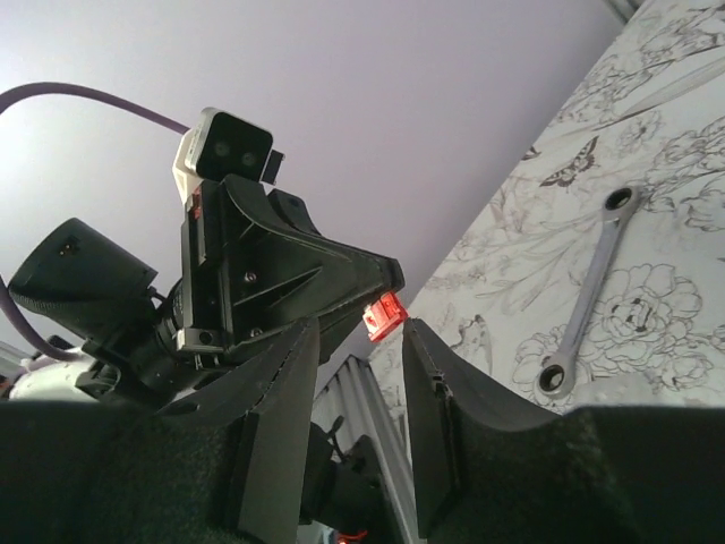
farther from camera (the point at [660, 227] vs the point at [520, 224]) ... the point at [520, 224]
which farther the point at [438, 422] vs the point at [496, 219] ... the point at [496, 219]
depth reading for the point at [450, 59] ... 664 millimeters
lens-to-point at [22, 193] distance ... 635 millimeters
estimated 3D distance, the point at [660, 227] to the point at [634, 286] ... 63 millimeters
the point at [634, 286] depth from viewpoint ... 386 millimeters
